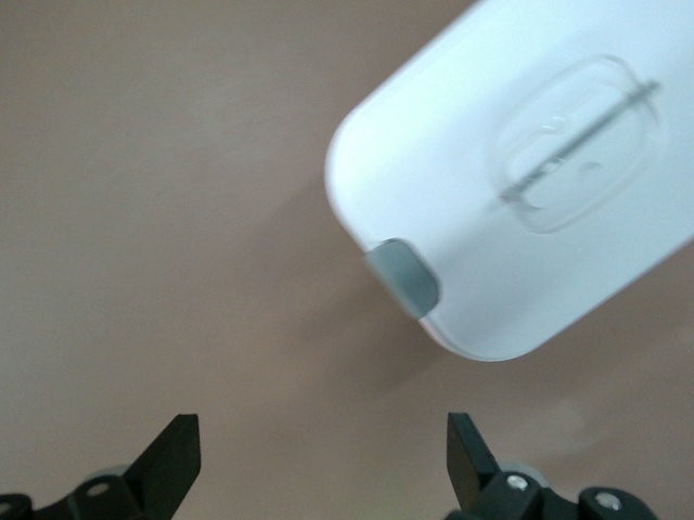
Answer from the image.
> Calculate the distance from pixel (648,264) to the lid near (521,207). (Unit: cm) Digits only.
11.9
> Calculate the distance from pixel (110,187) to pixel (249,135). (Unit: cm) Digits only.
15.5
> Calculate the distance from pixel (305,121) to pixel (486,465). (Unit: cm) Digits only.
37.7
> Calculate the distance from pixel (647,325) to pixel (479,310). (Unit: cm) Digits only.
32.5
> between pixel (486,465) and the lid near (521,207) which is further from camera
lid near (521,207)
